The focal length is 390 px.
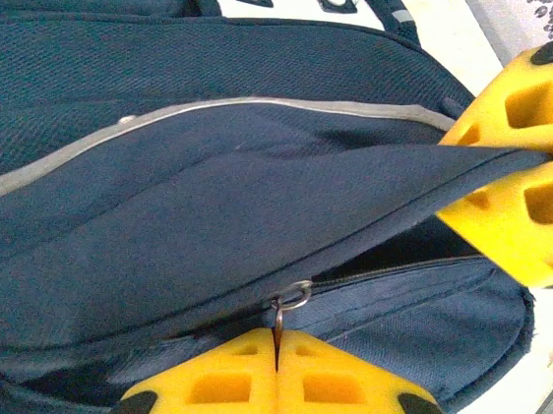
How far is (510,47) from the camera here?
56.8cm

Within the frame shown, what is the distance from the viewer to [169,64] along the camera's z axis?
0.520 feet

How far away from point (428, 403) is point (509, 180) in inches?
2.16

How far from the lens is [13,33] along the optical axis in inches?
5.32

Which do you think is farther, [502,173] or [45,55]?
[45,55]

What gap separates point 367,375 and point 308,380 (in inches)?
0.42

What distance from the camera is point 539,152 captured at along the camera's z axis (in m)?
0.085

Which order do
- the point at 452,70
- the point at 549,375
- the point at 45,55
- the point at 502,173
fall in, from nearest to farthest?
1. the point at 502,173
2. the point at 45,55
3. the point at 549,375
4. the point at 452,70

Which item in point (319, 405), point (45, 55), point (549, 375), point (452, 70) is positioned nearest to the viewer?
point (319, 405)

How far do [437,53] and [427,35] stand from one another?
0.025m

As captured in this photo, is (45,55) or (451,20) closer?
(45,55)

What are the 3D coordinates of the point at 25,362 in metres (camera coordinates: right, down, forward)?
(-0.059, 0.036, 0.089)

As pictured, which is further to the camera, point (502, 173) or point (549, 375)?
point (549, 375)

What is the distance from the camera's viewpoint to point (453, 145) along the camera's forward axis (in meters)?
0.095

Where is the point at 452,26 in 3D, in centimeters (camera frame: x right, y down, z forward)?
(22.2, -22.9, 48.9)

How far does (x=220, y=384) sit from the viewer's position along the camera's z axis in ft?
0.237

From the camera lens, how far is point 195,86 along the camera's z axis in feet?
0.521

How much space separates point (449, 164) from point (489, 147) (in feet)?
0.034

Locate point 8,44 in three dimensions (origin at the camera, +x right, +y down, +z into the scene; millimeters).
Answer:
(-94, -57, 133)

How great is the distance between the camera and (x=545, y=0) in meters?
0.522

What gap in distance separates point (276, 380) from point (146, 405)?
22 millimetres

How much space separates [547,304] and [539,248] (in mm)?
384

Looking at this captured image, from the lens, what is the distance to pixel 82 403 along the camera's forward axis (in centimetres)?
10.3
